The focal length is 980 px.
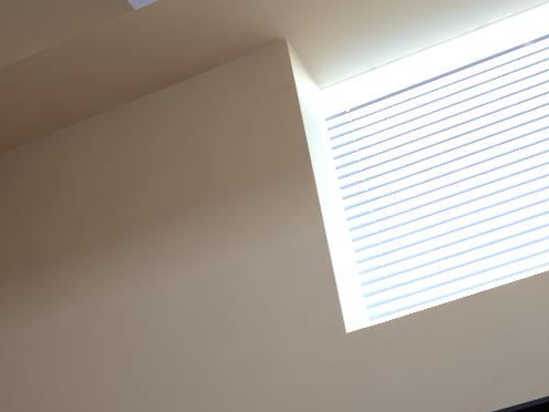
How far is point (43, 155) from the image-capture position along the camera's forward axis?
5.28 meters

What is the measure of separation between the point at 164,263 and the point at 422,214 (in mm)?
1243

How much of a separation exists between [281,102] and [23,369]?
1.79m

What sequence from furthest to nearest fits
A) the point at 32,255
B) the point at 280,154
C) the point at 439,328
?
the point at 32,255 > the point at 280,154 > the point at 439,328

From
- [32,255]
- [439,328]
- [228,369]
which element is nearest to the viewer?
[439,328]

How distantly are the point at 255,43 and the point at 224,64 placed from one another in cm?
21

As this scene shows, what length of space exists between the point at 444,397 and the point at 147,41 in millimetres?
2237

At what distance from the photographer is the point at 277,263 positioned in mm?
4410

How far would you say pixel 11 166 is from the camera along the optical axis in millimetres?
5335

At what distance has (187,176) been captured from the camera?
4827 mm

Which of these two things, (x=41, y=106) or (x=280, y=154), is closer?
(x=280, y=154)

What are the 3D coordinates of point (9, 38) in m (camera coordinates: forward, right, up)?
(3.04, -0.80, 0.51)

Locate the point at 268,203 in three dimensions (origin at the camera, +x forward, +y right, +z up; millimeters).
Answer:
(4570, -28, 11)

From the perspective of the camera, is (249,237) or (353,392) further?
(249,237)

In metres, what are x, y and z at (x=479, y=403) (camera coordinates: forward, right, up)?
(3.76, 0.80, -0.77)

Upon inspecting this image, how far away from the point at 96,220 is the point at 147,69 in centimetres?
80

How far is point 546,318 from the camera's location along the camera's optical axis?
3.81 m

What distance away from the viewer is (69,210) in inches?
198

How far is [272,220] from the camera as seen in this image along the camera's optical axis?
14.8 feet

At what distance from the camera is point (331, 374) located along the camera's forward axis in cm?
407

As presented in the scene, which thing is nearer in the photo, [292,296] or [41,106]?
[292,296]

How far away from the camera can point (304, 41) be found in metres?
4.99

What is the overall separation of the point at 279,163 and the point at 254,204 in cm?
23
